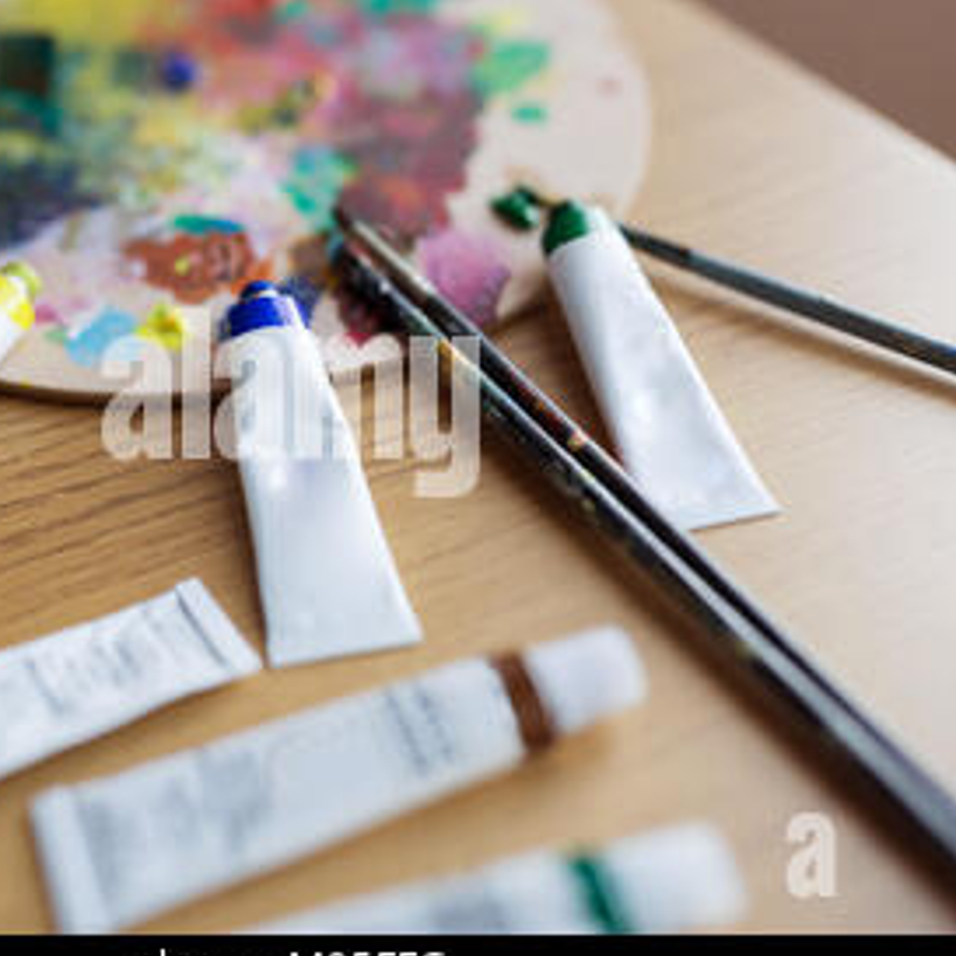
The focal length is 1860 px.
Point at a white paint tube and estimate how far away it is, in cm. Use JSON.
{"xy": [313, 775], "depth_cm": 31.2}
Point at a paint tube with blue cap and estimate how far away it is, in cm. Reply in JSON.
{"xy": [306, 495], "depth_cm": 35.6}
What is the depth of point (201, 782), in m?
0.313
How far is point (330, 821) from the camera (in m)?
0.307
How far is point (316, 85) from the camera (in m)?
0.463
